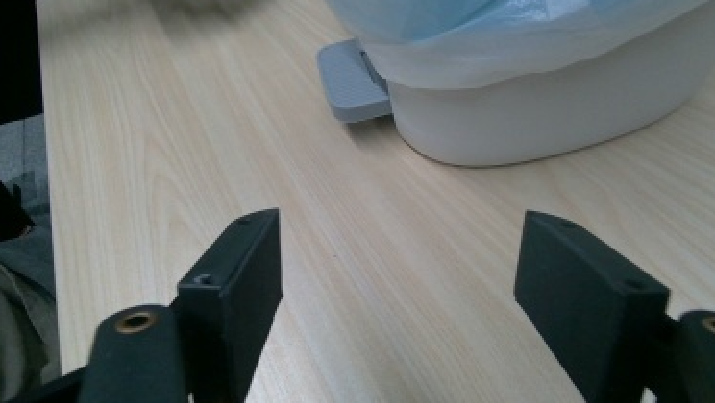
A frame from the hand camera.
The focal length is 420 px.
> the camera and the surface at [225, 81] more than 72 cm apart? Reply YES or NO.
NO
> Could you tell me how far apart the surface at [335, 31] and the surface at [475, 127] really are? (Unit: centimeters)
18.0 cm
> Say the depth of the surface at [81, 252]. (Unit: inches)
9.2 in
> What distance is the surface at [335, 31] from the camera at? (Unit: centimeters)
32.8 cm
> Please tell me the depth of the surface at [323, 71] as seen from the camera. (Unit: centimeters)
25.0 cm
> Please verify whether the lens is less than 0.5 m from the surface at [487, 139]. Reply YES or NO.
YES
